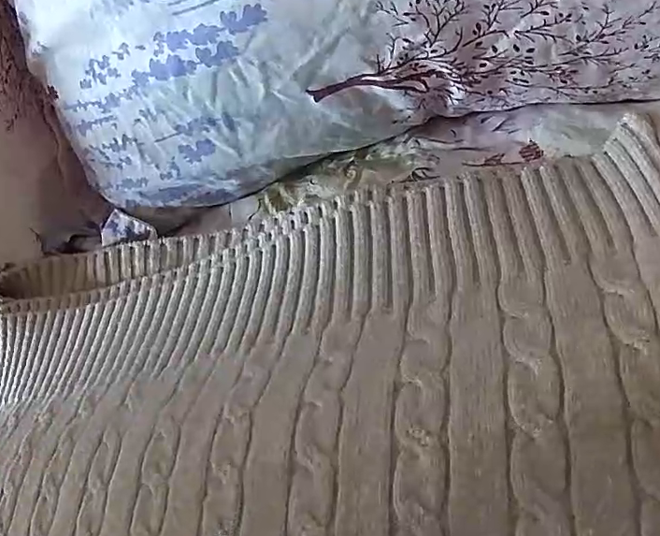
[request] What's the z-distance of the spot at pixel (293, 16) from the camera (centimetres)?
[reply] about 18.1 centimetres
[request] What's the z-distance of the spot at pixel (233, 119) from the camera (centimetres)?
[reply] about 22.5 centimetres
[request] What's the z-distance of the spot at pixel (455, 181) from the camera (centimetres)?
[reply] about 20.8 centimetres
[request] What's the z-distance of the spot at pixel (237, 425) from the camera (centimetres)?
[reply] about 17.6 centimetres
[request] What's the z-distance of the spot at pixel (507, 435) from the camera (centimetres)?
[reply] about 13.1 centimetres
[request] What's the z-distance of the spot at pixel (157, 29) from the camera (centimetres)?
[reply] about 19.5 centimetres
